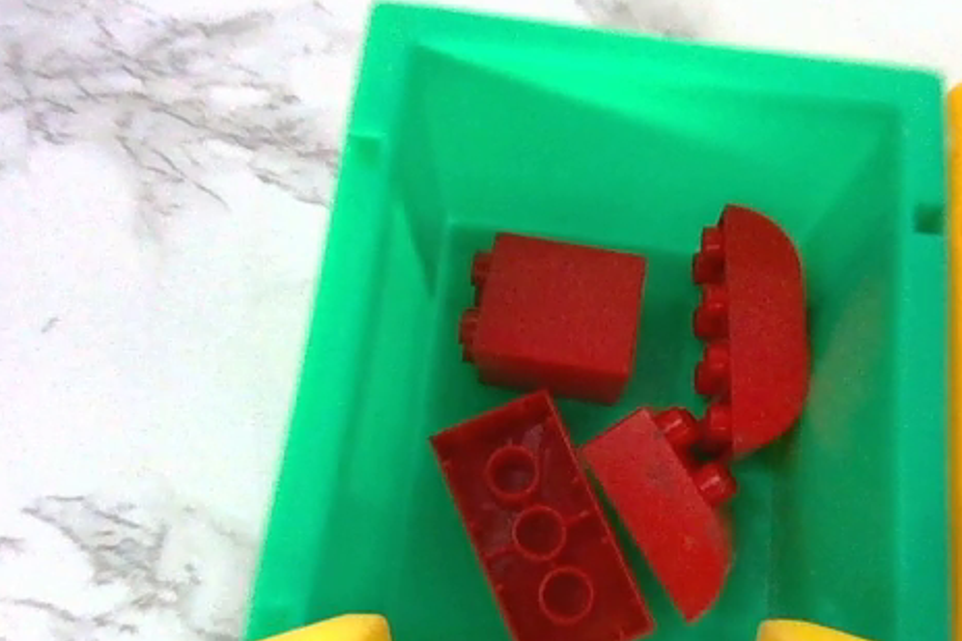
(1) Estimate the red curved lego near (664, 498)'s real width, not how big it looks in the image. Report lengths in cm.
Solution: 2.6
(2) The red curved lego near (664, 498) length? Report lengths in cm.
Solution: 4.2
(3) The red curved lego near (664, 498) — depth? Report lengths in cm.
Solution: 18.5
